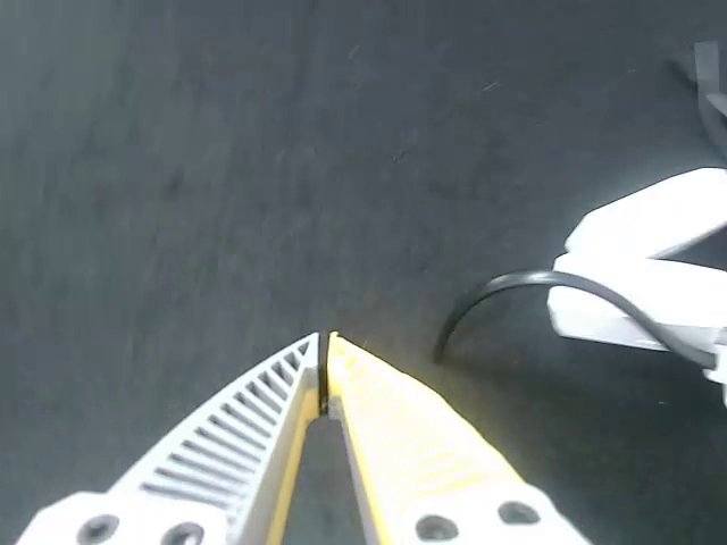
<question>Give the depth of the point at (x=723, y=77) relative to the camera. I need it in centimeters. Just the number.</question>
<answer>22.1</answer>
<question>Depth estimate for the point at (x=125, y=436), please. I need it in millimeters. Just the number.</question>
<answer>198</answer>
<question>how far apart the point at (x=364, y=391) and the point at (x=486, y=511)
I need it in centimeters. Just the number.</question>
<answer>3.9</answer>
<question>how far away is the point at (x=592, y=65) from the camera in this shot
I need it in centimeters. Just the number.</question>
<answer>23.2</answer>
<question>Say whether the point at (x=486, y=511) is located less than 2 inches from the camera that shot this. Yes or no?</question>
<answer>no</answer>
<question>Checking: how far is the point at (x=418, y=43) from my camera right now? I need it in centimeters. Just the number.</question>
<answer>25.1</answer>
